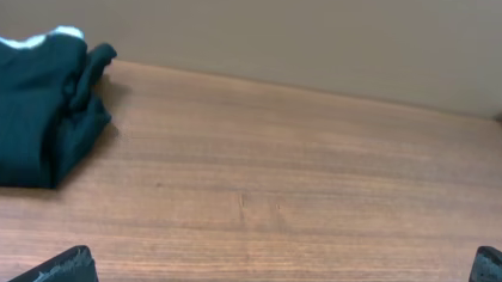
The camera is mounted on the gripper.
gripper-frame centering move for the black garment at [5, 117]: Left by 0.24 metres, down by 0.06 metres.
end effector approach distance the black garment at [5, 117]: 0.23 metres.
